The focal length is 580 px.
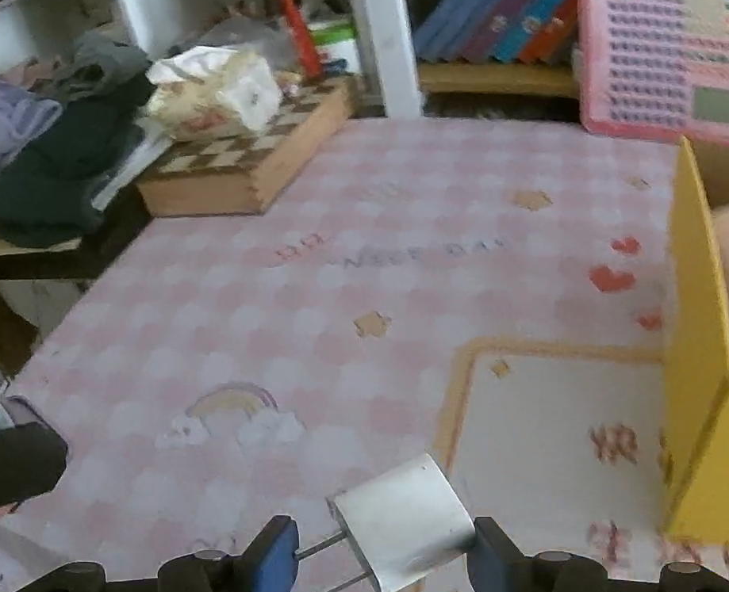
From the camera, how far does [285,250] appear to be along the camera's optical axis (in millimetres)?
512

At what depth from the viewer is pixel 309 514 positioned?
30.3 centimetres

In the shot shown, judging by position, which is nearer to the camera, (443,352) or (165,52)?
(443,352)

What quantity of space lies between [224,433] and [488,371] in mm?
171

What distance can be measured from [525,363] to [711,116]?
41.5 cm

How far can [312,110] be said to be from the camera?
2.134 ft

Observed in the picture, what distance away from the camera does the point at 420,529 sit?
0.412 ft

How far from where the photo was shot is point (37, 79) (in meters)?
0.74

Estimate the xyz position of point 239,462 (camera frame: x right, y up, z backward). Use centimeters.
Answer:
(-7.6, -9.8, -33.9)

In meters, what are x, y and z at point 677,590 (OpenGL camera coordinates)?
(0.047, -0.043, -0.072)

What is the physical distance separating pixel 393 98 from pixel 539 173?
0.24 meters

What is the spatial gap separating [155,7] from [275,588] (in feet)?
3.17

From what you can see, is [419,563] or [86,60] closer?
[419,563]

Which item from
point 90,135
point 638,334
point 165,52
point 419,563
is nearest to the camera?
point 419,563

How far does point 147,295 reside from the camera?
1.645 ft

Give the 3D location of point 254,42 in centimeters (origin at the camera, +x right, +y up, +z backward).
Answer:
(-14.4, 33.9, -72.6)

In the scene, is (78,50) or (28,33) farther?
(28,33)

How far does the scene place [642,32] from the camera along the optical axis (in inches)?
21.76

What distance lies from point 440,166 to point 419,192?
56mm

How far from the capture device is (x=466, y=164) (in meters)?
0.58

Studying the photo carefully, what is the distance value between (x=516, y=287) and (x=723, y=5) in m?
0.44

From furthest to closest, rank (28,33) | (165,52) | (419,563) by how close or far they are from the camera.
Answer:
(28,33) → (165,52) → (419,563)

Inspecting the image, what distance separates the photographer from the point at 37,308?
76.3 centimetres
